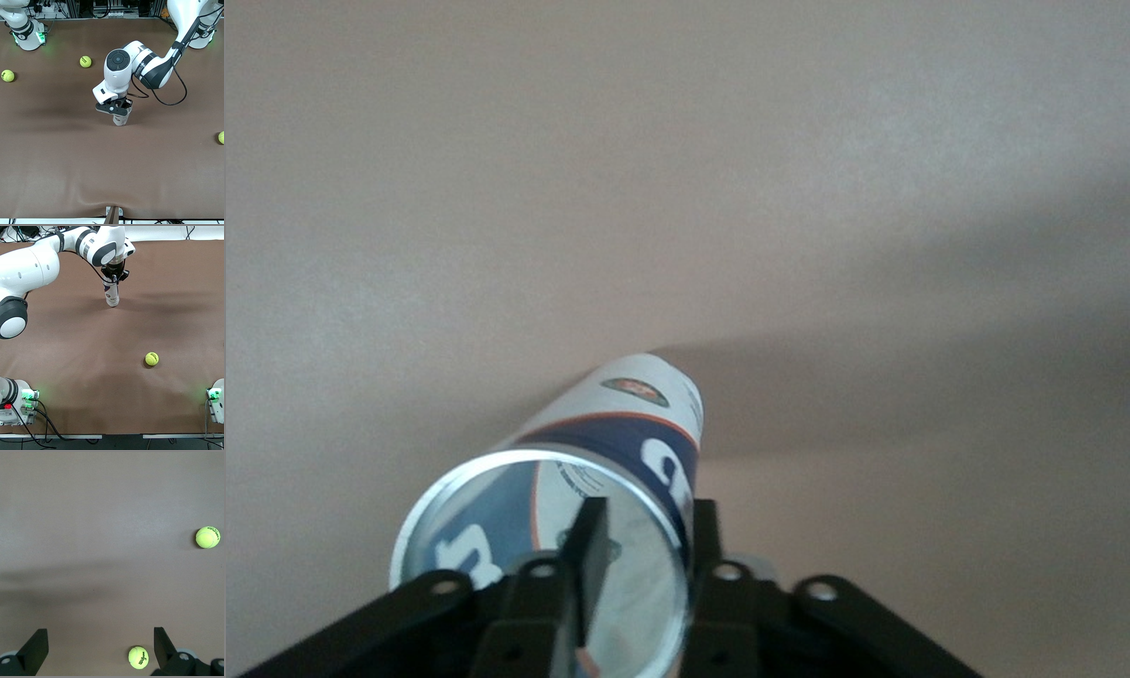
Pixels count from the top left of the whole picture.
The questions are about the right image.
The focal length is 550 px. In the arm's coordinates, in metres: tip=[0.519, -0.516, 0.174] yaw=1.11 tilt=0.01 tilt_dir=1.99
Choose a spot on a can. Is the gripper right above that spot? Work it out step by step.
Can: pixel (629, 423)
Where the gripper would land: (652, 515)
Offset right in the picture ≈ -0.006 m
Offset up in the picture ≈ 0.035 m
Picture right, in the arm's axes = (cos(yaw), sin(yaw)) = (cos(1.11), sin(1.11)) = (0.445, 0.896)
Picture up, in the arm's axes = (-sin(yaw), cos(yaw)) = (-0.896, 0.445)
Move = offset right · picture right + offset up · picture up = -0.006 · (0.445, 0.896) + 0.035 · (-0.896, 0.445) = (-0.034, 0.010) m
New position = tip + move = (0.519, -0.516) + (-0.034, 0.010) = (0.485, -0.506) m
Length of the move = √((-0.034)² + 0.010²) = 0.035 m
Lined up (within 0.02 m)? 0.035 ≥ 0.02, so no
